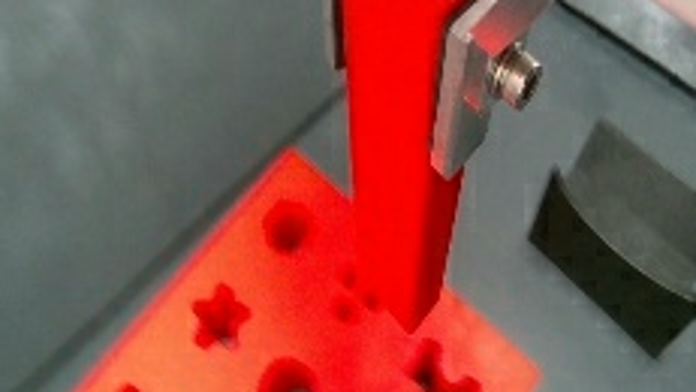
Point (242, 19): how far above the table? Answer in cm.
7.6 centimeters

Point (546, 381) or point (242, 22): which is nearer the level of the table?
point (546, 381)

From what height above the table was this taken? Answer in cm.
35.6 centimeters

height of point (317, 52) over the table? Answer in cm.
3.5 centimeters

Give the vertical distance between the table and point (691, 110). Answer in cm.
0.0 centimeters

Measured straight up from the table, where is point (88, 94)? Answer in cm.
9.1 centimeters

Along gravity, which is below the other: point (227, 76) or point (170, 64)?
point (227, 76)

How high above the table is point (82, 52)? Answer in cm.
10.8 centimeters

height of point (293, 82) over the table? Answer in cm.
3.1 centimeters

